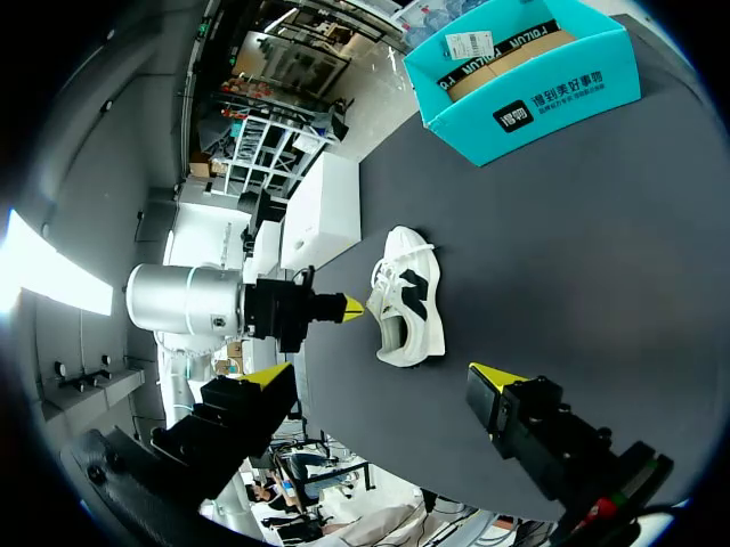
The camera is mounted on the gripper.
Input: Which is nearer to the camera, would you say: point (349, 396) or point (405, 170)? Answer in a sentence.
Output: Looking at point (349, 396) and point (405, 170), what sits nearer the lens is point (405, 170).
Input: What's the difference between how far point (366, 170) is and how far point (423, 474) is from the camera? Measure in inches. No need to be exact. Answer in a sentence.
Output: Relative to point (423, 474), point (366, 170) is further back by 13 inches.
Input: Would point (248, 345) be farther from the viewpoint than point (241, 403)? True or false?
Output: true
Input: Where along the depth axis is point (434, 460), counting from the camera? Measure in inches. No need to be exact. Answer in a sentence.
Output: Point (434, 460) has a depth from the camera of 16 inches.
